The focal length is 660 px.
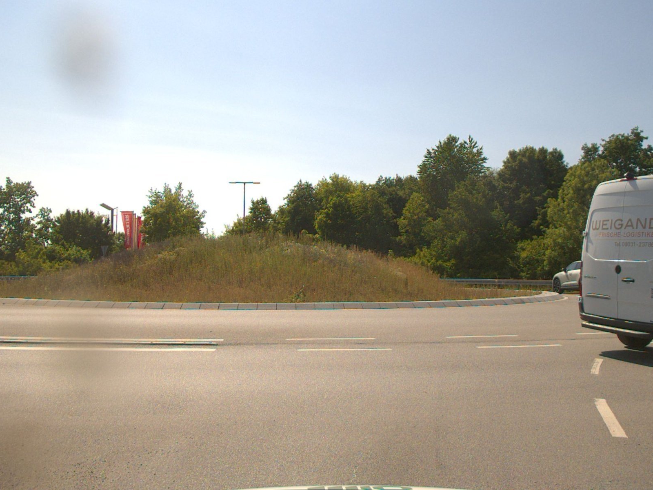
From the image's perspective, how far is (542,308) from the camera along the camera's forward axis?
1853 centimetres

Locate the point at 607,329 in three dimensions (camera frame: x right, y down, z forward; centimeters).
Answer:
(406, 117, 953)

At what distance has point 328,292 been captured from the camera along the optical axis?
2263cm

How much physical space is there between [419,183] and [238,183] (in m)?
26.8

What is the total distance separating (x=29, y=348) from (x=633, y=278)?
8.94 meters

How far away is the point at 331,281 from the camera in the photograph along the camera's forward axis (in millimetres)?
23964

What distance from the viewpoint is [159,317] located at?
15228 millimetres

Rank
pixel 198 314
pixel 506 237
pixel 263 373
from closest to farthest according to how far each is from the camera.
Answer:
1. pixel 263 373
2. pixel 198 314
3. pixel 506 237

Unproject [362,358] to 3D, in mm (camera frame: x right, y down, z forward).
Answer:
(504, 1524, 9274)

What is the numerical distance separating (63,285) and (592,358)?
2276 centimetres

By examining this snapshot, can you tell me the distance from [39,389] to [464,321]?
375 inches

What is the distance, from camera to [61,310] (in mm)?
17520

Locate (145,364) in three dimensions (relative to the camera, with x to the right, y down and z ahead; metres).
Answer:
(-2.40, 1.51, 8.73)

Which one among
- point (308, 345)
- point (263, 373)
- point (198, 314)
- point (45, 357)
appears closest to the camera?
point (263, 373)

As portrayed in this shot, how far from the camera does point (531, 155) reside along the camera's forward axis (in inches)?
2692

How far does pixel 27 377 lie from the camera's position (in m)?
7.82

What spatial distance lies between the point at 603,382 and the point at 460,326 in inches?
234

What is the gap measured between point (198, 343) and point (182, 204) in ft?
229

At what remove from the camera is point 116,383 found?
24.5 feet

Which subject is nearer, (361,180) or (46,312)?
(46,312)

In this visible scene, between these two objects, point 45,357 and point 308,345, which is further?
point 308,345

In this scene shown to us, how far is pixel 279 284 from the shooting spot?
23.6 meters

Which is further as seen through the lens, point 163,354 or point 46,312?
point 46,312
